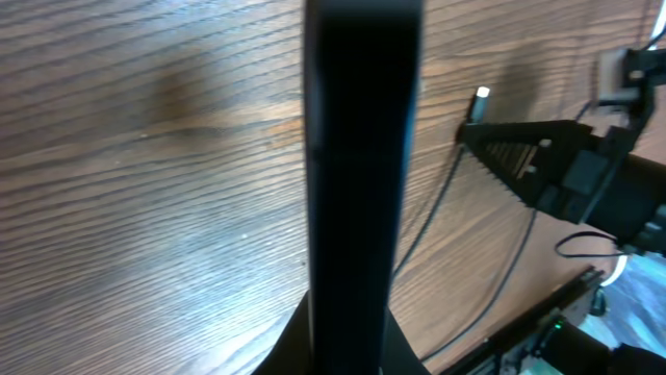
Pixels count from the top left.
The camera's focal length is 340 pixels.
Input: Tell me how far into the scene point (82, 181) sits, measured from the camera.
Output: 0.175 meters
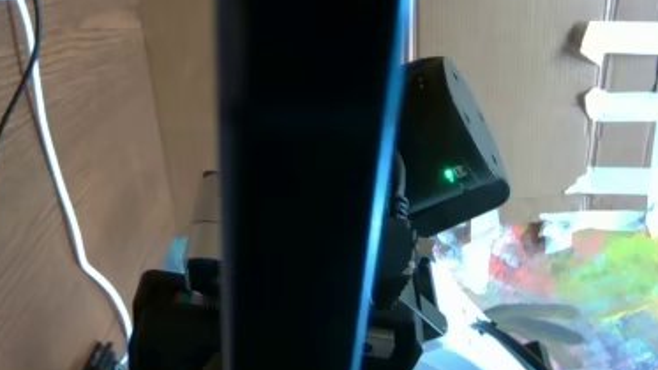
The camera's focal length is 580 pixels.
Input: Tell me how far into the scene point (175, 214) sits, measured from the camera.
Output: 1.044 meters
